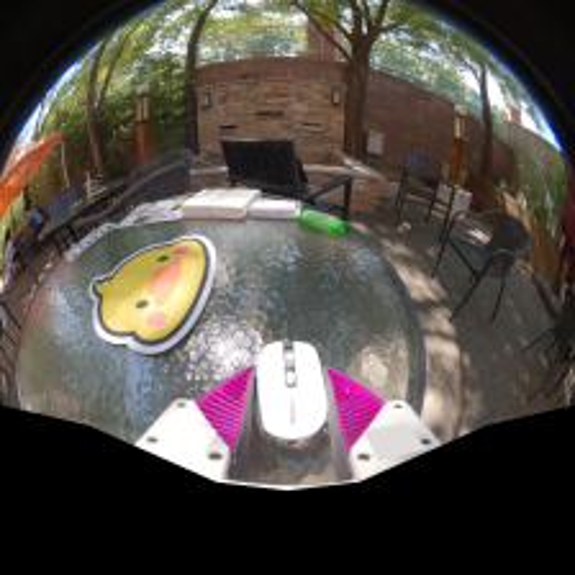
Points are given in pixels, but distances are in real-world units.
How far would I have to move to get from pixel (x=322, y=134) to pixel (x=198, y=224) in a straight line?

approximately 387.6 centimeters

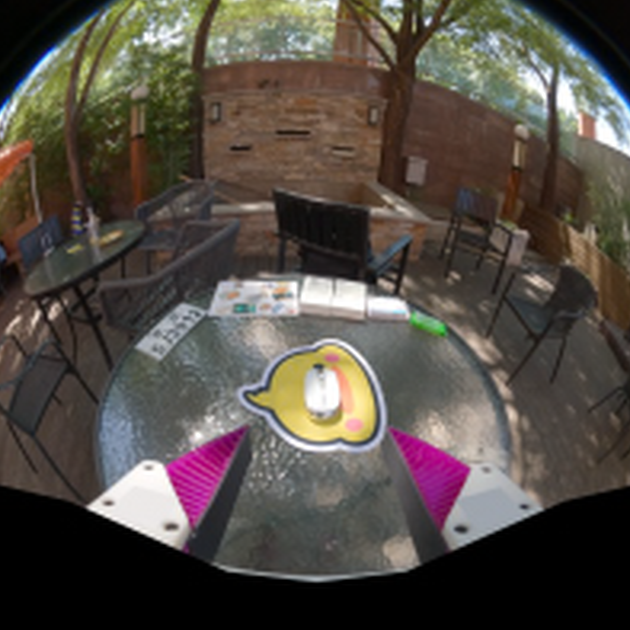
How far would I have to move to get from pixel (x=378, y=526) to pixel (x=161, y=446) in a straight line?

approximately 33.7 centimeters

